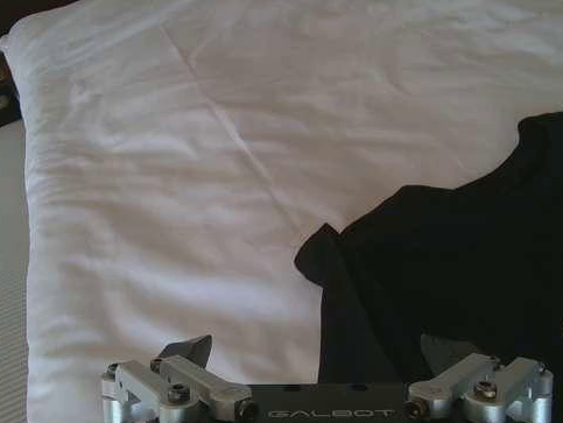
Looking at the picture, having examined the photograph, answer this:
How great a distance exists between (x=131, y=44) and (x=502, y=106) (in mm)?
708

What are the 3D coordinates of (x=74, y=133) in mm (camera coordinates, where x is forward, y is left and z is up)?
(747, 332, 124)

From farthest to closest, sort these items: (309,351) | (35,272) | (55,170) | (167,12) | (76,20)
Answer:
1. (76,20)
2. (167,12)
3. (55,170)
4. (35,272)
5. (309,351)

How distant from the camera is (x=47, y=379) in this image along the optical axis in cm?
40.8

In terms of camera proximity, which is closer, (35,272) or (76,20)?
(35,272)

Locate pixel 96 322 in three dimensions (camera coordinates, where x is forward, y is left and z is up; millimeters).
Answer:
(437, 178, -107)

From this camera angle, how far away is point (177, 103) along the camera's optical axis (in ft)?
2.312

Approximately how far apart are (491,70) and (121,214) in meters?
0.493

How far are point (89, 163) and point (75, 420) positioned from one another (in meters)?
0.405

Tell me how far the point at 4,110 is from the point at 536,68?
2.603m

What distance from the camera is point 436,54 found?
637 mm

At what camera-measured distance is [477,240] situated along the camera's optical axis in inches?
15.17

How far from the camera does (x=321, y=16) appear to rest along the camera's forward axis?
2.672 feet

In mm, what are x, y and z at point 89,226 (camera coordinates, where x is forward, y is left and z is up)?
(551, 229, -19)

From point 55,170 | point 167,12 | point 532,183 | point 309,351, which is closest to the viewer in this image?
point 309,351

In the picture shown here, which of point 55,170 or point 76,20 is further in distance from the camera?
point 76,20

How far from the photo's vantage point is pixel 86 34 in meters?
1.039

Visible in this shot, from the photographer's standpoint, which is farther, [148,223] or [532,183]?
[148,223]

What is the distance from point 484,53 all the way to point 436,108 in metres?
0.140

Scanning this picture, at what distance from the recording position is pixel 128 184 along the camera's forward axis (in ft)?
1.968

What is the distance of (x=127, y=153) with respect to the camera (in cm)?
65.7

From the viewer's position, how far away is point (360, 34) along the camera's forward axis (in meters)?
0.733

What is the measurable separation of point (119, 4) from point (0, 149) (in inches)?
18.01
